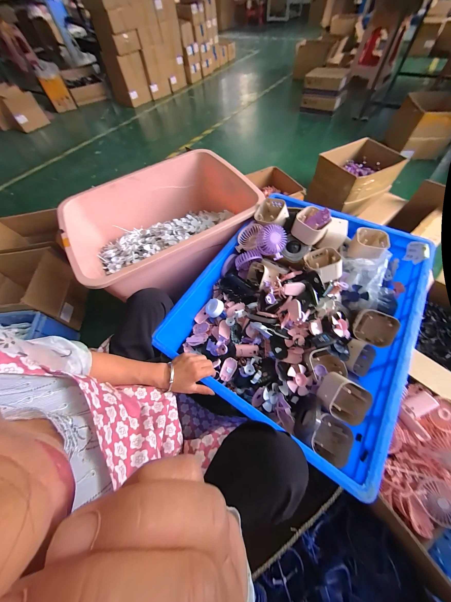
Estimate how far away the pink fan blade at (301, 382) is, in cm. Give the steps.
Endpoints: (300, 364), (300, 396)
Real size ~ 8.3 cm
Size in pixels = 396 - 364 = 32 px
Focal length ~ 190 px
Distance = focal length * real size / size in pixels = 190 * 8.3 / 32 = 49.3 cm
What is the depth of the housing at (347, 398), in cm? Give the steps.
Endpoints: (319, 384), (368, 411)
Real size ~ 13.1 cm
Size in pixels = sqrt((368 - 319)**2 + (411 - 384)**2) = 56 px
Distance = focal length * real size / size in pixels = 190 * 13.1 / 56 = 44.4 cm
